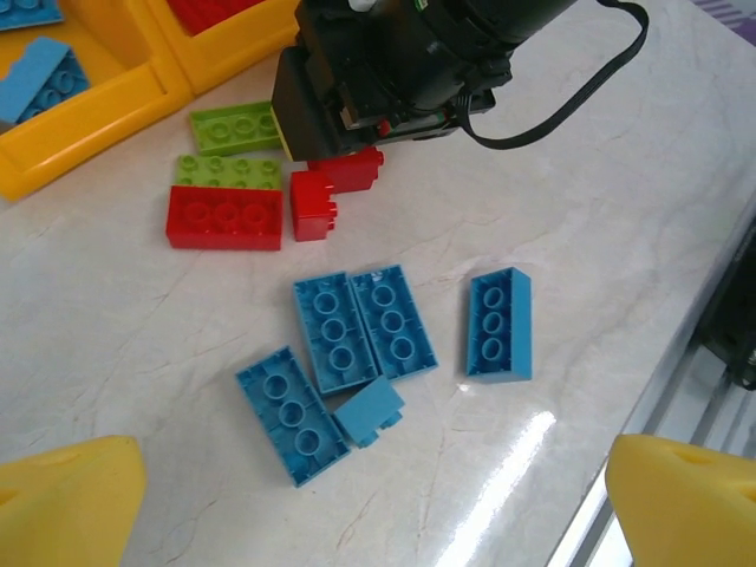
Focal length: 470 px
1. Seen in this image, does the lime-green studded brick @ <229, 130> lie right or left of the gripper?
Left
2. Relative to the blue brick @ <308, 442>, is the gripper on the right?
Yes
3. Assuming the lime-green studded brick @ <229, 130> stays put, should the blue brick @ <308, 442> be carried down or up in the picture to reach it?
Up
